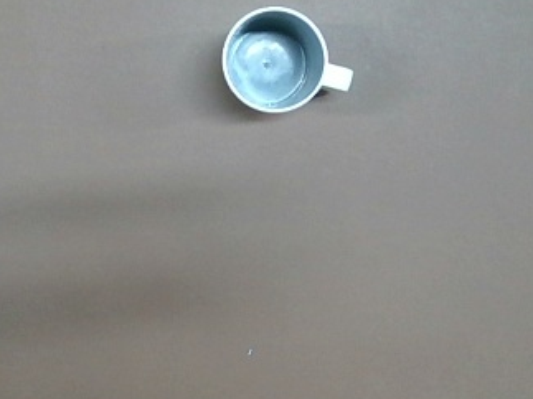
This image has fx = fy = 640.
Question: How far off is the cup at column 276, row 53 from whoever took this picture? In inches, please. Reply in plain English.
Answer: The camera sees the cup at column 276, row 53 at a depth of 22.7 inches.

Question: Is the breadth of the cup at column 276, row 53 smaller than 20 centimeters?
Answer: Yes

